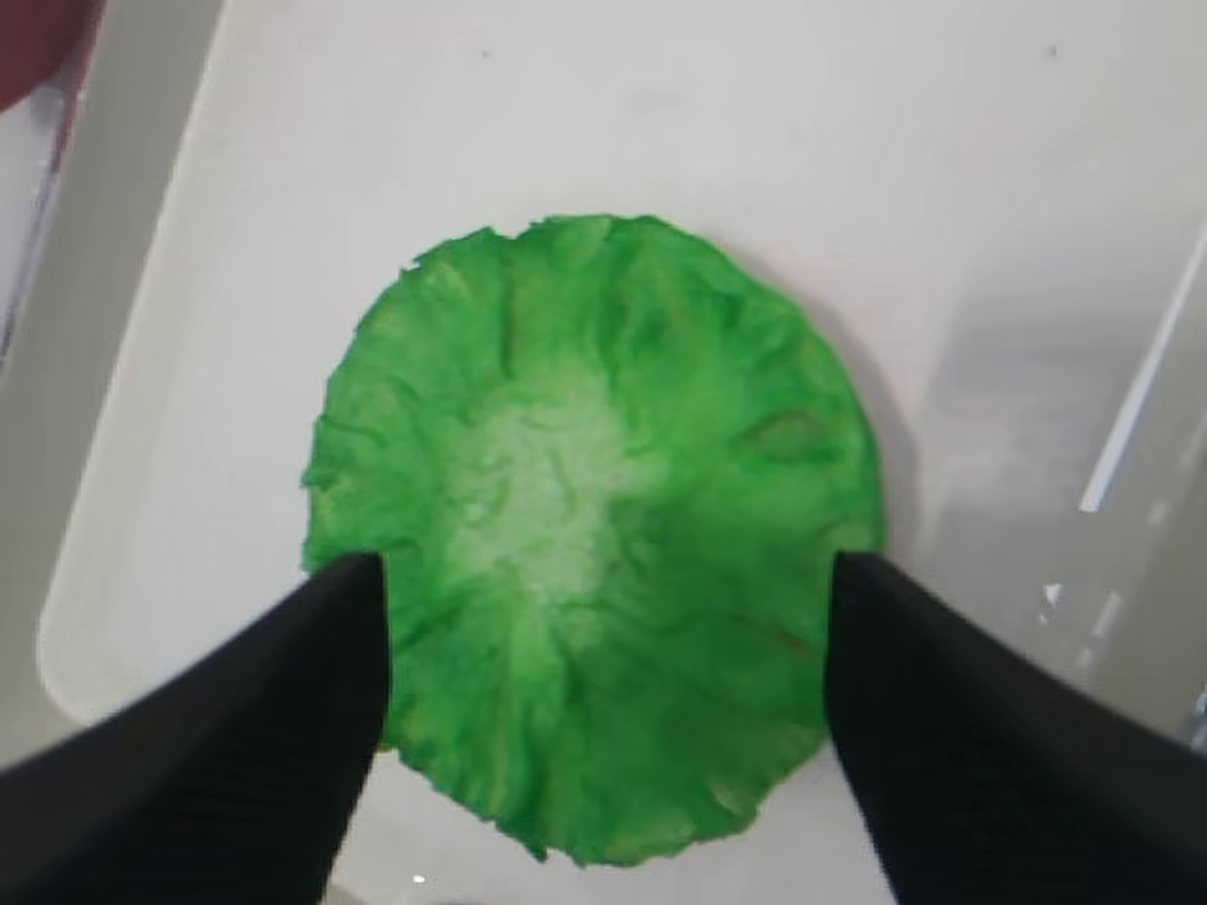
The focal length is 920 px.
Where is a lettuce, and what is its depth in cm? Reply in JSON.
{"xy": [596, 447], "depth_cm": 17.7}
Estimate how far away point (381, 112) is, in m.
0.21
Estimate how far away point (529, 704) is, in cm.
17.9
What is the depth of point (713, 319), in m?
0.17
